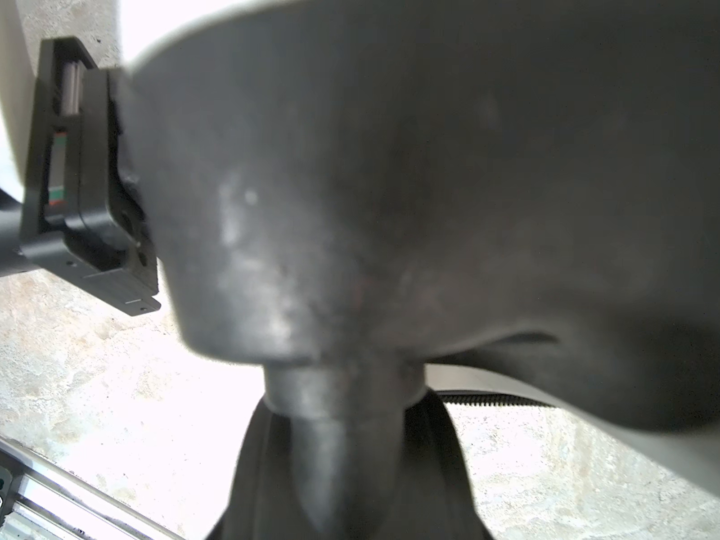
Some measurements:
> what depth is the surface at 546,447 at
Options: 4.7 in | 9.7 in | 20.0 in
9.7 in
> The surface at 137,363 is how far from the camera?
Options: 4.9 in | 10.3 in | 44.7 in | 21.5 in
10.3 in
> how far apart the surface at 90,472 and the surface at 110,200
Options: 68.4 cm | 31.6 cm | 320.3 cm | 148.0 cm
31.6 cm
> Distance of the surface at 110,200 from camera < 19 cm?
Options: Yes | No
Yes
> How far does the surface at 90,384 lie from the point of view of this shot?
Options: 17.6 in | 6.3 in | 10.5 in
10.5 in
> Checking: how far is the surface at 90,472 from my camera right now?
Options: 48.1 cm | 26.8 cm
26.8 cm
